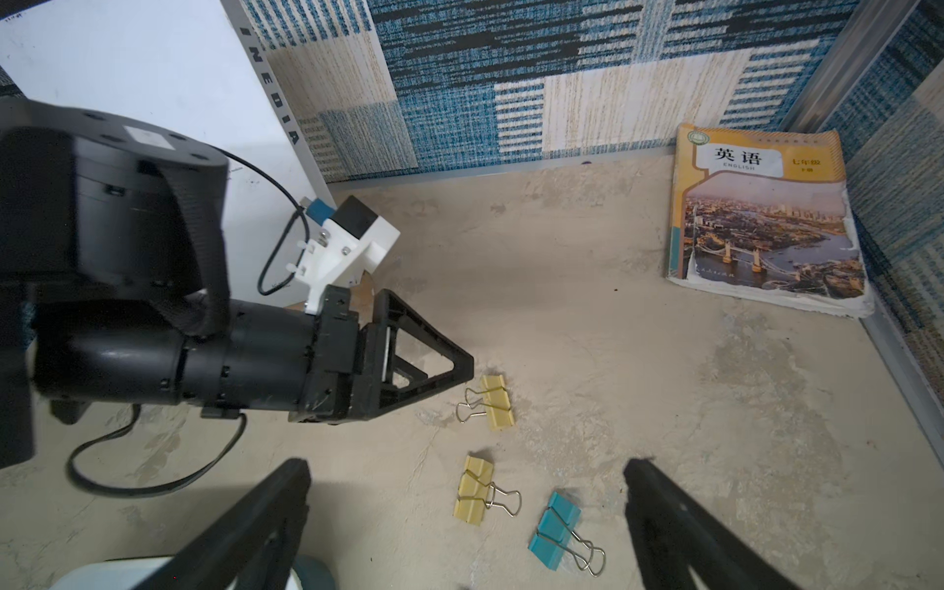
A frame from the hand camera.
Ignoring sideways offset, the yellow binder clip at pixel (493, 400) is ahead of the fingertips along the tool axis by 22 centimetres.
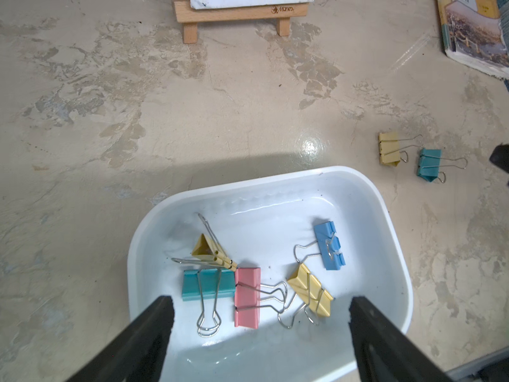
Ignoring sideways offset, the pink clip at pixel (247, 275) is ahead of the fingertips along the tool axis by 10 centimetres.
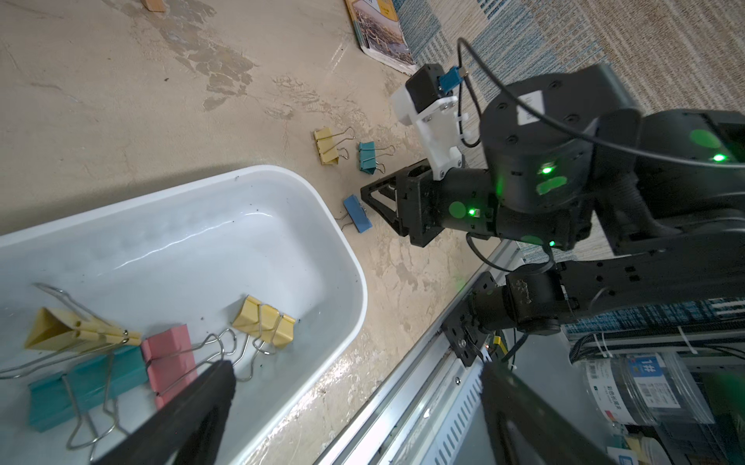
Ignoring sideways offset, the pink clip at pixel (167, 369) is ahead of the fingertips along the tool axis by 6 centimetres.
